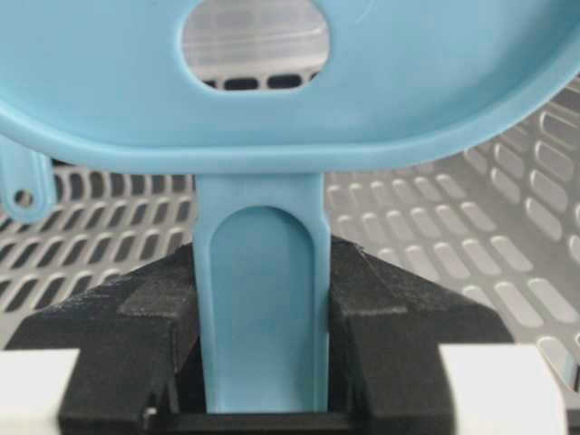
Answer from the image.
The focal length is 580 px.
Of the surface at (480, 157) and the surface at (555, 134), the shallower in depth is the surface at (555, 134).
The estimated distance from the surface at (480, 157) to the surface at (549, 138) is 6.7 centimetres.
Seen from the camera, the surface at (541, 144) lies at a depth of 30.5 centimetres.
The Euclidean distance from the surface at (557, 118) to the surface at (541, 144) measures 1.8 centimetres.
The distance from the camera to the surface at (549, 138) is 29.9 centimetres.
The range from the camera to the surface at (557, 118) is 29.2 centimetres.
